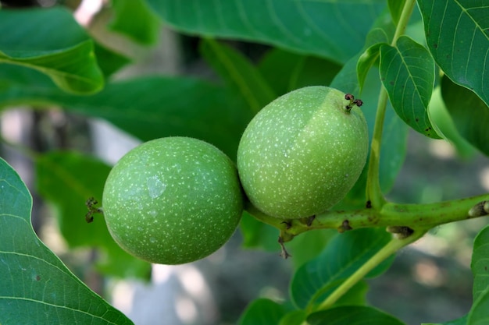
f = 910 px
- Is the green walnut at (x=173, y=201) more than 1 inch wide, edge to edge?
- yes
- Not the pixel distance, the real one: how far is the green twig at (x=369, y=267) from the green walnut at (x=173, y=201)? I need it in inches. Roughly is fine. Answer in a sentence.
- A string stretched from the green twig at (x=369, y=267) to the green walnut at (x=173, y=201) would measure 3 inches.
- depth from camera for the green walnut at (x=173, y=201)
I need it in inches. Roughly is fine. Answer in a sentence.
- The camera is separated from the green walnut at (x=173, y=201) by 11 inches.
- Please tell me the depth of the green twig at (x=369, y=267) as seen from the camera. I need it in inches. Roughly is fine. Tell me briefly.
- The green twig at (x=369, y=267) sits 13 inches from the camera.
